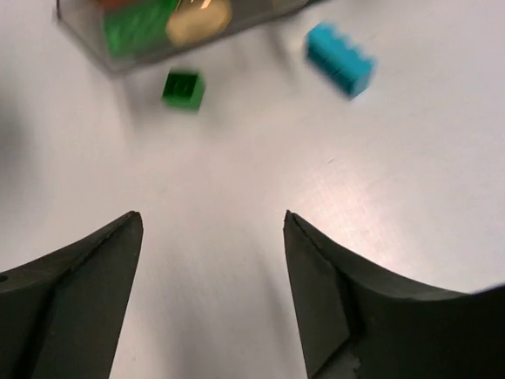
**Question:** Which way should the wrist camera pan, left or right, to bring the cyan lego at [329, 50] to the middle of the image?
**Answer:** right

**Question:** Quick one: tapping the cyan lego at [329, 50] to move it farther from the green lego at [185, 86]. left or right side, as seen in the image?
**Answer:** left

